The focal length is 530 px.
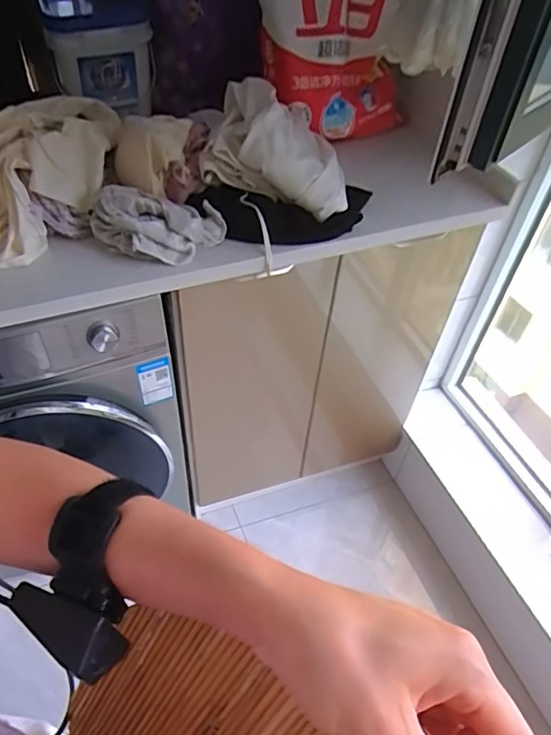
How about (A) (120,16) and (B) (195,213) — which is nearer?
(B) (195,213)

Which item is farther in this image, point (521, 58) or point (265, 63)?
point (265, 63)

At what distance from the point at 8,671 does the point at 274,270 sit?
1.190 meters

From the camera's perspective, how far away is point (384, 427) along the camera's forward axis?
5.245 ft

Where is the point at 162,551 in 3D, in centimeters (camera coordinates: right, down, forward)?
(-5.7, 9.2, 24.8)

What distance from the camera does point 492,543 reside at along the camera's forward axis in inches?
57.34

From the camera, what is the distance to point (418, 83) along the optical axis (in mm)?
1202

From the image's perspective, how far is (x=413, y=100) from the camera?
1216 mm

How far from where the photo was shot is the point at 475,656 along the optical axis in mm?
220

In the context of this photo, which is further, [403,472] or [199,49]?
[403,472]

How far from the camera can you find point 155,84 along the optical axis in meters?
1.130

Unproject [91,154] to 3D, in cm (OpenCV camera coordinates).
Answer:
(-30.0, -33.5, 88.2)

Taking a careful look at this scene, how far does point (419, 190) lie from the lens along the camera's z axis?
40.15 inches

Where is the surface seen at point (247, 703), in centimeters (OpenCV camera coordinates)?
(-1.6, 19.8, 28.4)

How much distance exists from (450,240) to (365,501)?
0.831 metres

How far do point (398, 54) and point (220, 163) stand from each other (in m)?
0.302

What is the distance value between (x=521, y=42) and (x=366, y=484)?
1254mm

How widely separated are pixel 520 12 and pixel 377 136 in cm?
62.3

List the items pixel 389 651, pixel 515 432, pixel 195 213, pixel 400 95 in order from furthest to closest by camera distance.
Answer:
1. pixel 515 432
2. pixel 400 95
3. pixel 195 213
4. pixel 389 651

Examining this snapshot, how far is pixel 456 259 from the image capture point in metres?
1.757

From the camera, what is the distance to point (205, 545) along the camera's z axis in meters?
0.247

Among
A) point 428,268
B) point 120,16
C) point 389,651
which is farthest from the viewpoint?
point 428,268

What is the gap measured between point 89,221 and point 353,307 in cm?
107.8
